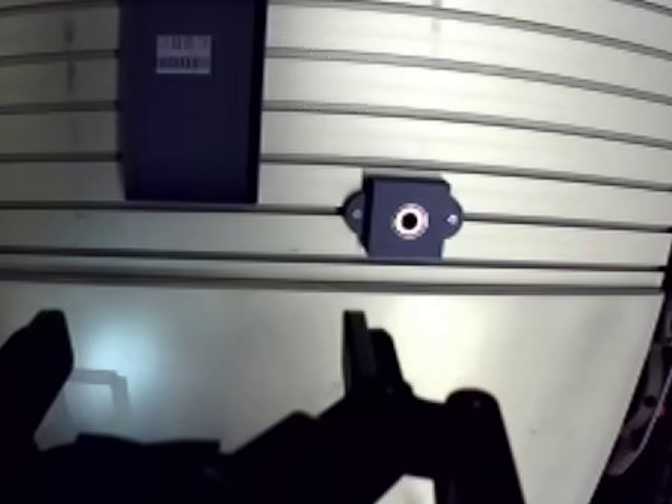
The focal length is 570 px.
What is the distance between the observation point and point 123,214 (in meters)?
0.534

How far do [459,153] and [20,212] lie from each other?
0.450 meters

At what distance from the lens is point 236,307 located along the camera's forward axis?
56.7 centimetres

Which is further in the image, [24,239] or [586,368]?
[586,368]

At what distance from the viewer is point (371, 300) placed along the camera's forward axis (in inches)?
22.82

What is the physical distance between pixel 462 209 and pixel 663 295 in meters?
0.303

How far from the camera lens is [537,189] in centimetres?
56.5

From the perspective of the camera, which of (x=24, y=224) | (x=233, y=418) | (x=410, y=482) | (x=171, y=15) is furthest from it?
(x=410, y=482)

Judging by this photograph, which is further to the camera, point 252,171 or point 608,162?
point 608,162

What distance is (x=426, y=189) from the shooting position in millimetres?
528

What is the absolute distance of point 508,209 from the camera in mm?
569

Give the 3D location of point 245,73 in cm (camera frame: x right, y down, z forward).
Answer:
(-8.1, -16.2, 49.3)

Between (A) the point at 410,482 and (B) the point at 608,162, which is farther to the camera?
(A) the point at 410,482

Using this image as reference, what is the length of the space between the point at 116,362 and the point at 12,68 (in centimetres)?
32.9

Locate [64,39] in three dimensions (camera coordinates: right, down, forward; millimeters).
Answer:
(-255, -204, 468)

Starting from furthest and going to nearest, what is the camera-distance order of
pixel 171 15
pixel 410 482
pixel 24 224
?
pixel 410 482
pixel 24 224
pixel 171 15

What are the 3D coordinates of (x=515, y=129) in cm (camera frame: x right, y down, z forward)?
(18.0, -12.2, 54.1)

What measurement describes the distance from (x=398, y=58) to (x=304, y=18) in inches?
3.72

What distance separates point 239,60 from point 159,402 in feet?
1.234

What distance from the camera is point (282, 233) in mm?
556

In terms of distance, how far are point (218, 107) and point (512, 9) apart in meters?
0.298

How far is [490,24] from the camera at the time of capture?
0.504m

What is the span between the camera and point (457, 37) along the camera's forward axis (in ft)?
1.655
